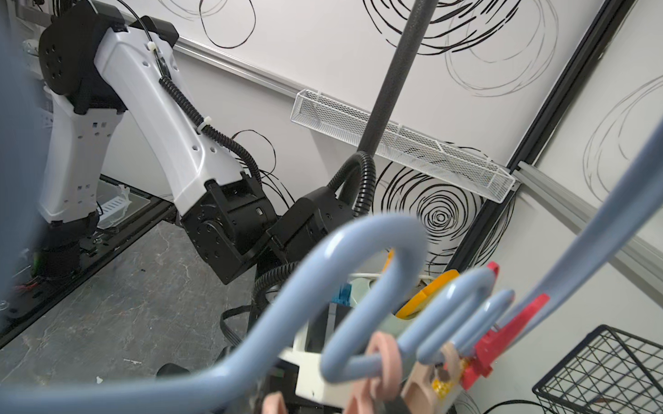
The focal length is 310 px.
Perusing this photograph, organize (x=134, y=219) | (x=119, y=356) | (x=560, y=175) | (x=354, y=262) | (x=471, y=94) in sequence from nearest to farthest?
(x=354, y=262) < (x=119, y=356) < (x=560, y=175) < (x=471, y=94) < (x=134, y=219)

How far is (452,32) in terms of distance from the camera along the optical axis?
602 mm

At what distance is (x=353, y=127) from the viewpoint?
616mm

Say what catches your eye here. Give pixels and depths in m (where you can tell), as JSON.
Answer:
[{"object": "pink plastic peg", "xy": [360, 397], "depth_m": 0.074}, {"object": "pale-blue curved plastic hanger", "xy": [379, 228]}]

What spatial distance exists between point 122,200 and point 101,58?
523mm

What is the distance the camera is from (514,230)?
0.663m

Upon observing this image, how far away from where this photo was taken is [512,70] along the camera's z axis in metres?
0.619

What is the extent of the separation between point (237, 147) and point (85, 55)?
169mm

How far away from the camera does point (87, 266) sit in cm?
54.2

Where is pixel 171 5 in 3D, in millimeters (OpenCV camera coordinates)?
(-340, -400, 617)

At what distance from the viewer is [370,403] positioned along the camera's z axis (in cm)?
7.3

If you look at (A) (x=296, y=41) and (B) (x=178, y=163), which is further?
(A) (x=296, y=41)

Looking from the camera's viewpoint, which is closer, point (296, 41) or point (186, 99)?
point (186, 99)

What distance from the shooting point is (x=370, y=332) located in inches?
2.75

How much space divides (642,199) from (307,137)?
2.173ft

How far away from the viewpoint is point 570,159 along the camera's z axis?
22.73 inches

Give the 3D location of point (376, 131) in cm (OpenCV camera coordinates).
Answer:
(3.7, -6.0, 25.9)

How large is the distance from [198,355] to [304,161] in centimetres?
43.1
